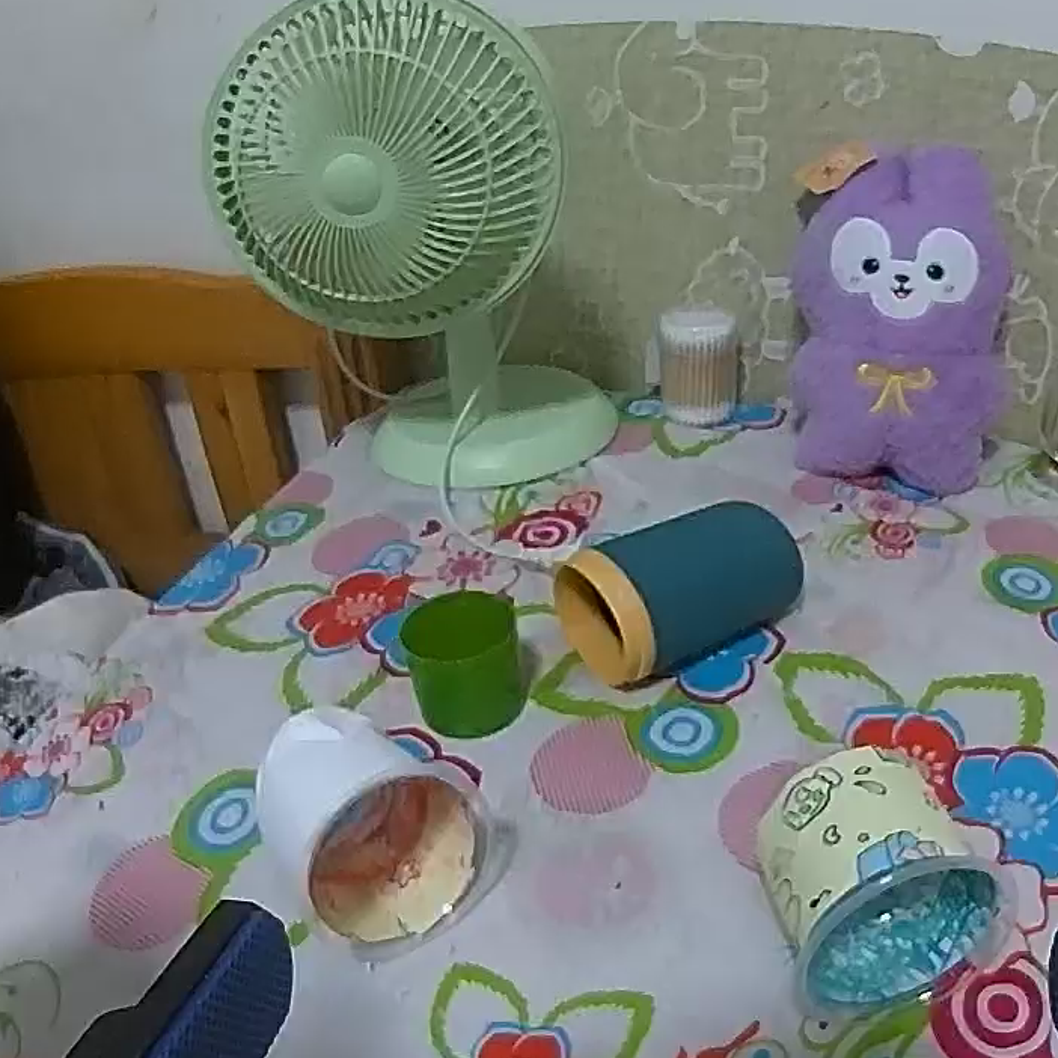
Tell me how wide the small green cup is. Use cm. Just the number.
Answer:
4.8
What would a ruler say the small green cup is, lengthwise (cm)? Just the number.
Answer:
6.8
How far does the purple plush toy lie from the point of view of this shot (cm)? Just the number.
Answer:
51.9
